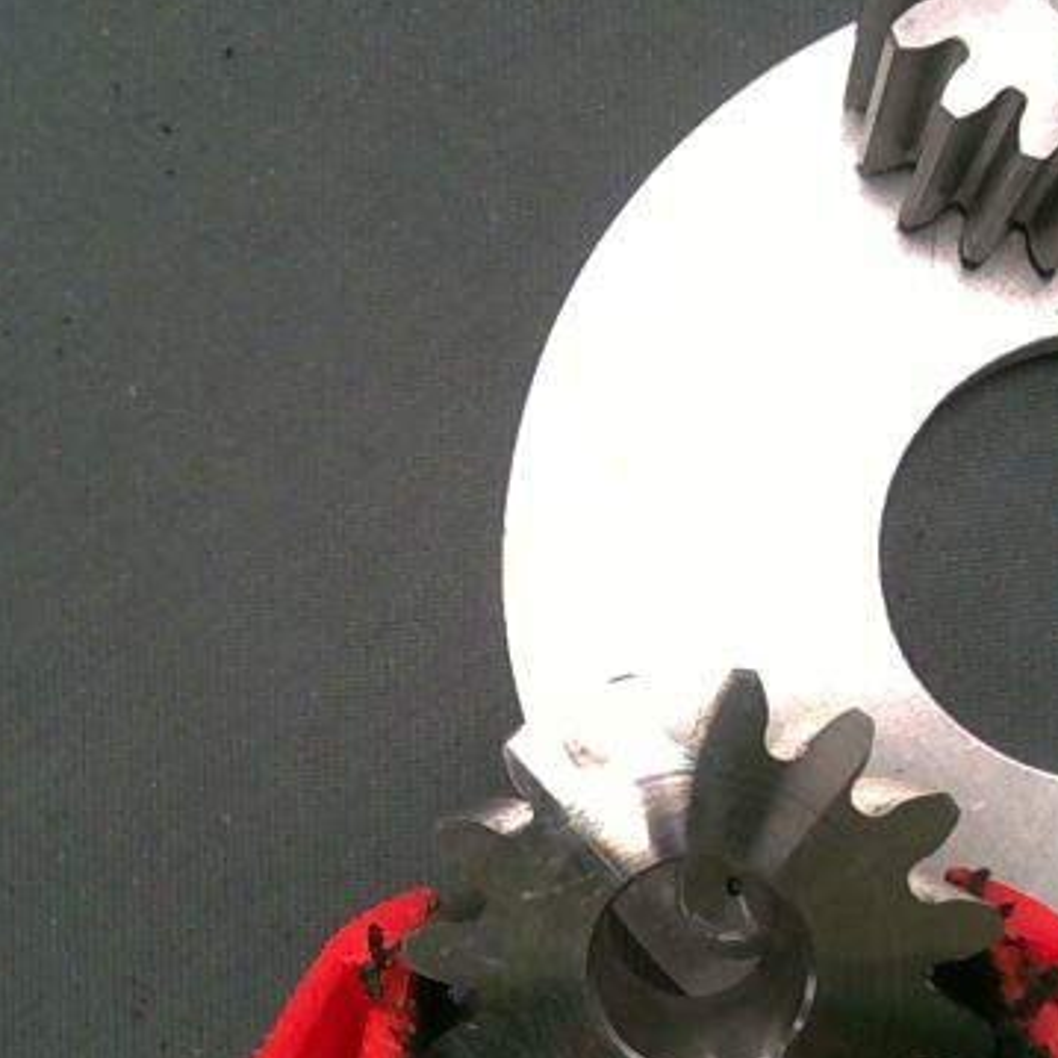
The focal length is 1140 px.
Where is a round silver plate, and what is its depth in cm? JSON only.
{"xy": [752, 349], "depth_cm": 13.4}
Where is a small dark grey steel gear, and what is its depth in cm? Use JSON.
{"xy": [747, 968], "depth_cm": 8.8}
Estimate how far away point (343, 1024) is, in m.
0.08
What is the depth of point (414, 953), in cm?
8.1
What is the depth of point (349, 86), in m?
0.15
